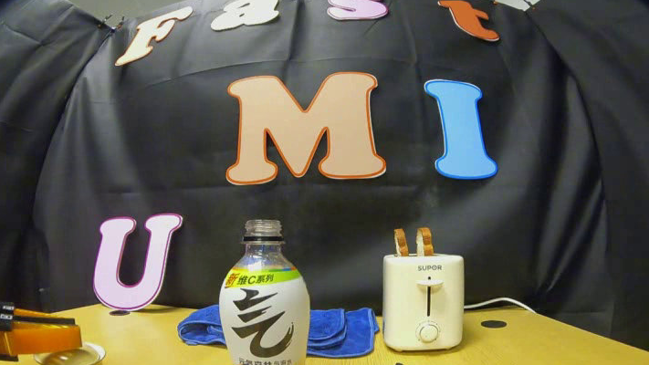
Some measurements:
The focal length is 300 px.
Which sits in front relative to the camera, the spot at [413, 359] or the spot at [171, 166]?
the spot at [413, 359]
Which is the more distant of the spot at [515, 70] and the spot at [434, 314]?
the spot at [515, 70]
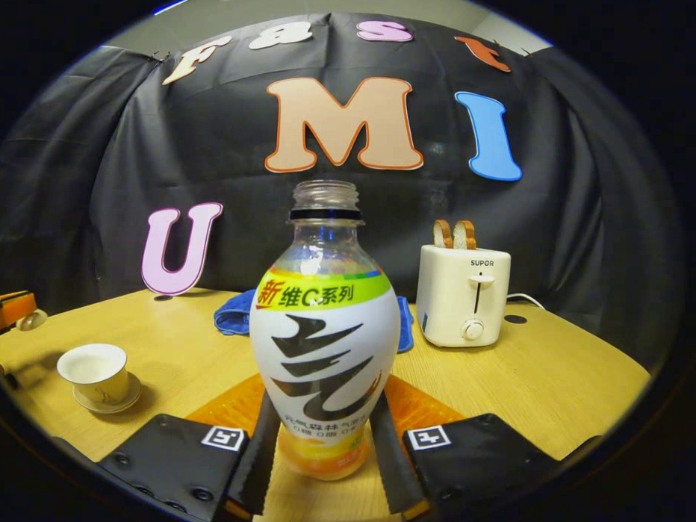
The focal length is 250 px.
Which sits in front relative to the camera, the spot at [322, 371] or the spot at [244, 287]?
the spot at [322, 371]
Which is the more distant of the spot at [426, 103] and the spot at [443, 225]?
the spot at [426, 103]
